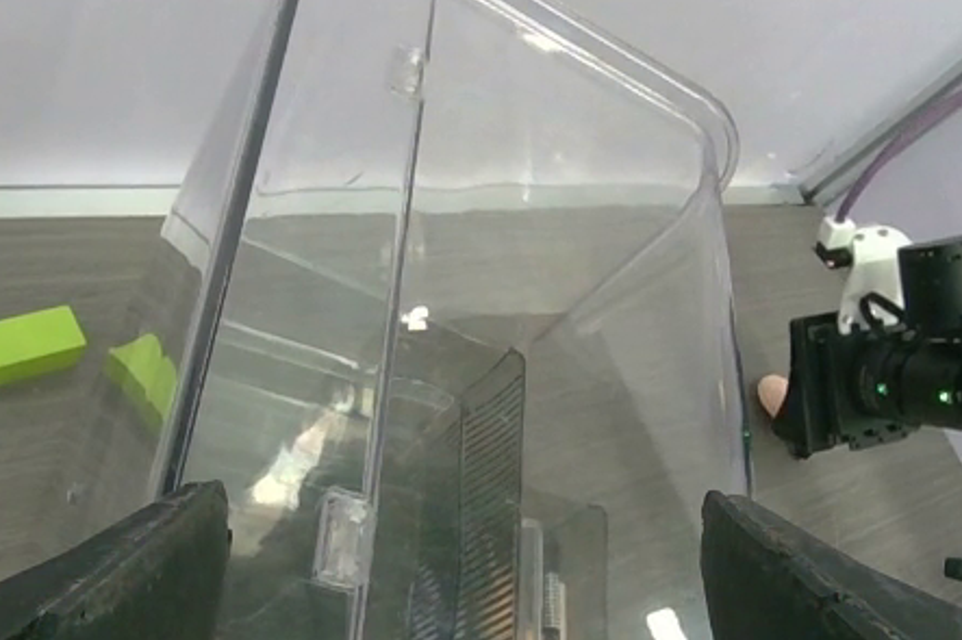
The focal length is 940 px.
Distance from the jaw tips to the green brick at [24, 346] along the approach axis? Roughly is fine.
0.23 meters
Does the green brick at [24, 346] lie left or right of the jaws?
left
